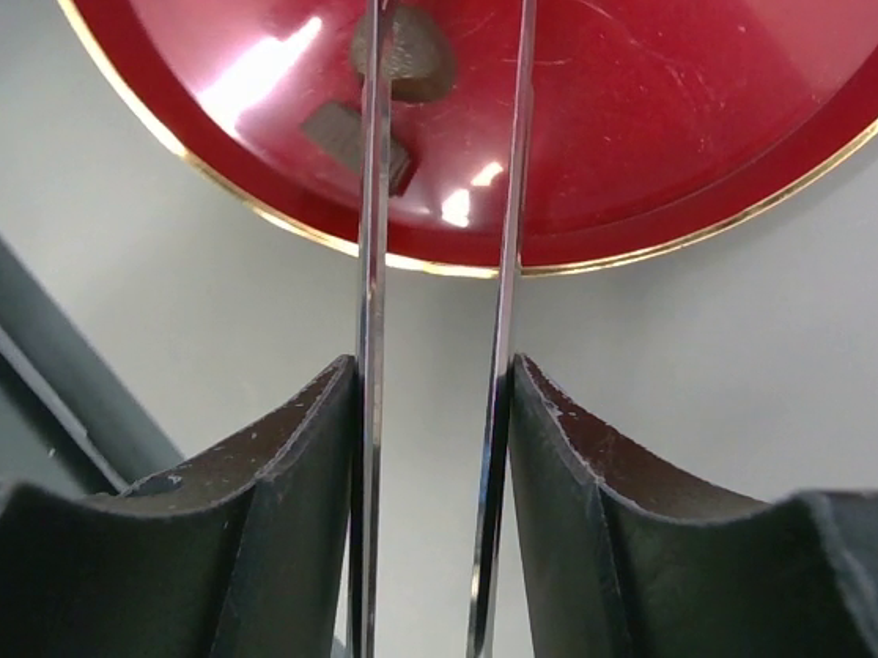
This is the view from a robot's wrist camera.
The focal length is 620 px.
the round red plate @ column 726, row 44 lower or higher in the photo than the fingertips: higher
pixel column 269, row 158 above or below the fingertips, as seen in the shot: above
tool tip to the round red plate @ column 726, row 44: 13.8 centimeters
